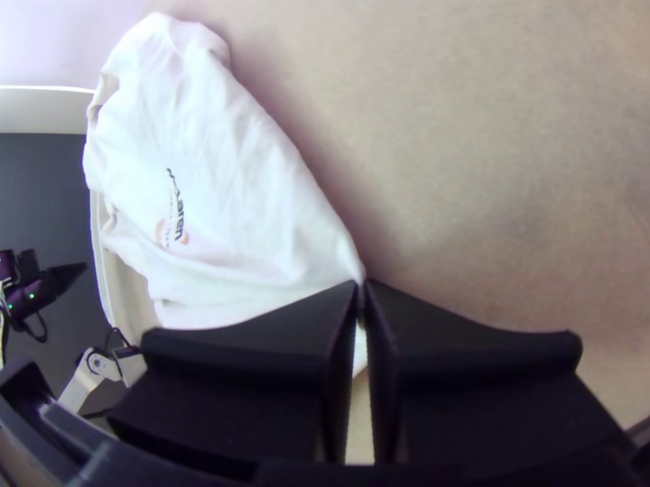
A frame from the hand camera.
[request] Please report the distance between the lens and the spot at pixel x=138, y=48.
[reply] about 20.8 centimetres
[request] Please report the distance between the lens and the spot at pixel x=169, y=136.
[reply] about 18.6 centimetres
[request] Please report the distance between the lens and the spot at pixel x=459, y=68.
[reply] about 8.5 centimetres
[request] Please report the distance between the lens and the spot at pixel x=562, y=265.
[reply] about 7.3 centimetres
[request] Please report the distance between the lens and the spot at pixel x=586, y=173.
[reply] about 6.5 centimetres
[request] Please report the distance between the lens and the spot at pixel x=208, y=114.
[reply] about 15.2 centimetres
